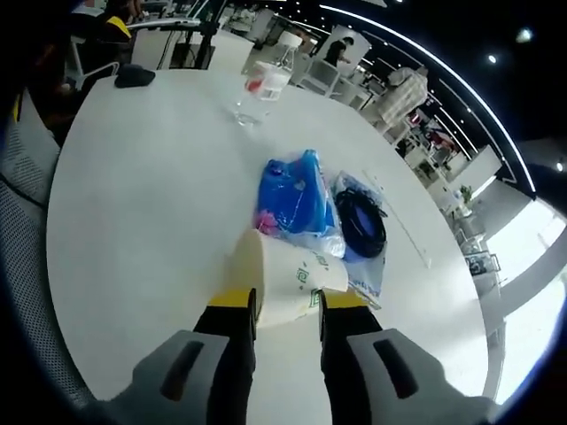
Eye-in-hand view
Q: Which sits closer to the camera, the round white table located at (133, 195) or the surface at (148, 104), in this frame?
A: round white table located at (133, 195)
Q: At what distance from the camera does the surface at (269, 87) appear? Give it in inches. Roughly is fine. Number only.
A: 9
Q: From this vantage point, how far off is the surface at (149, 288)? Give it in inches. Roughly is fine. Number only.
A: 4
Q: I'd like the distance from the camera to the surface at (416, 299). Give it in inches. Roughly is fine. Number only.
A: 10
